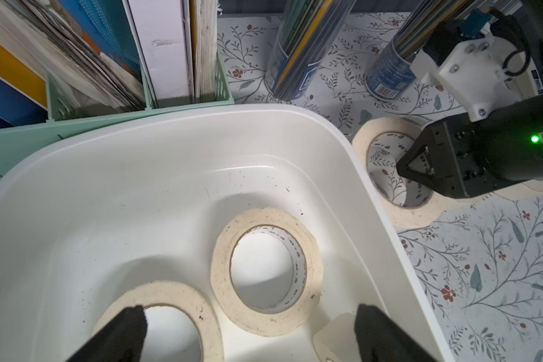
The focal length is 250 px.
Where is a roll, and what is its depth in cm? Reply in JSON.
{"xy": [275, 320], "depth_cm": 23.1}
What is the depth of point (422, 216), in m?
0.27
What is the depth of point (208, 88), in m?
0.29
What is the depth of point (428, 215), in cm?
27.5
